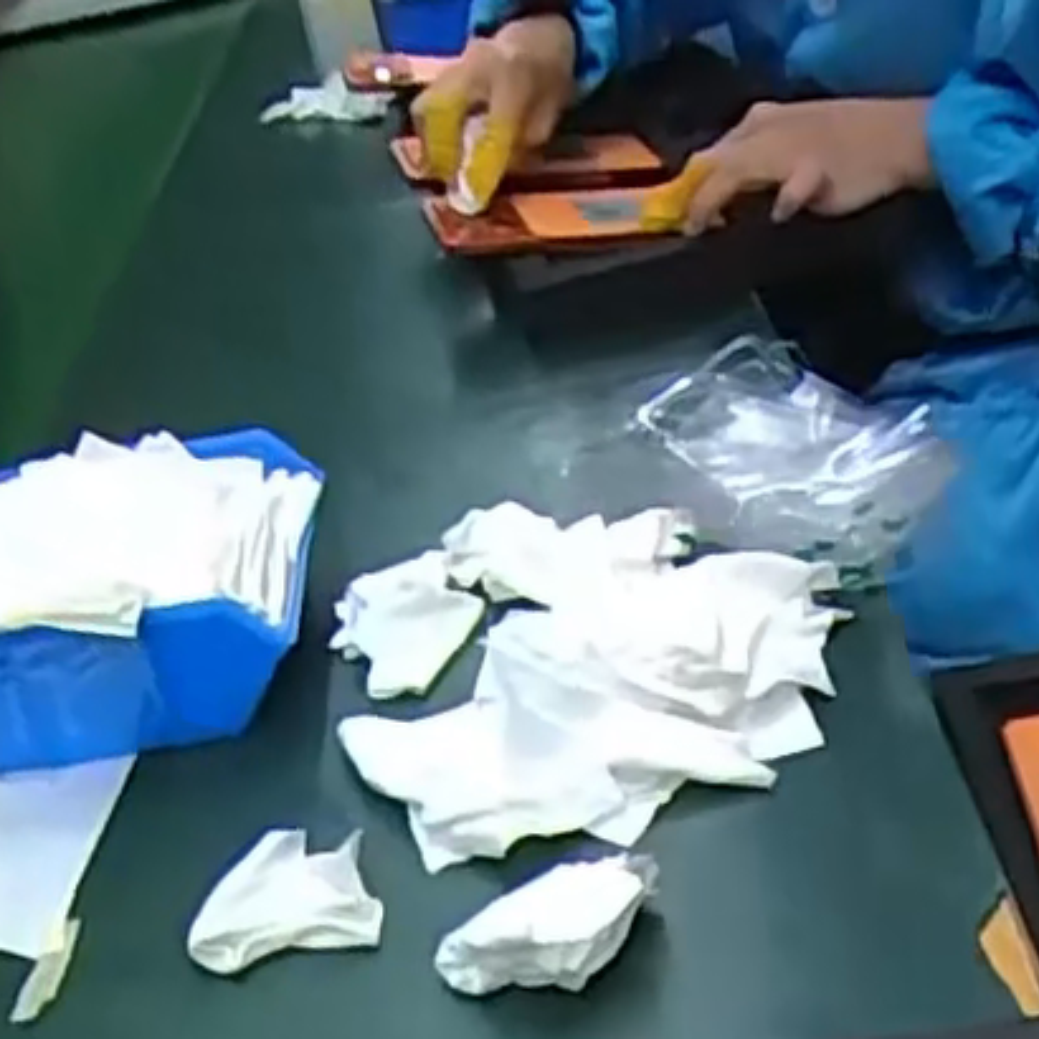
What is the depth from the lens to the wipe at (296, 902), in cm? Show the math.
Edges: (194, 918), (384, 918)
True size across the view ~ 5.8 cm
Apparent size = 384 - 194 = 190 px
Focal length ~ 1520 px
Distance from the camera = focal length * true size / apparent size = 1520 * 5.8 / 190 = 46.4 cm
